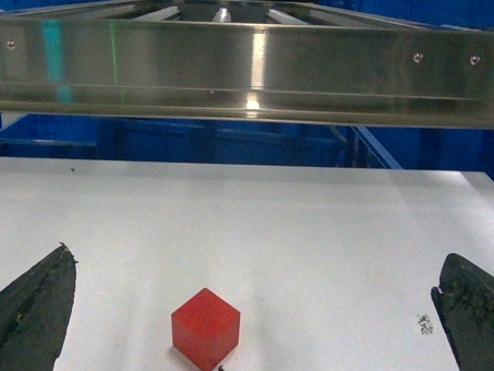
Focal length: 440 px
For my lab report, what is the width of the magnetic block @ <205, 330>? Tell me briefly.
Probably around 4.7 cm.
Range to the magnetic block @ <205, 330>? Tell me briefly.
29.1 cm, roughly.
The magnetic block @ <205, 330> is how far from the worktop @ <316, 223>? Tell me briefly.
roughly 19.9 cm
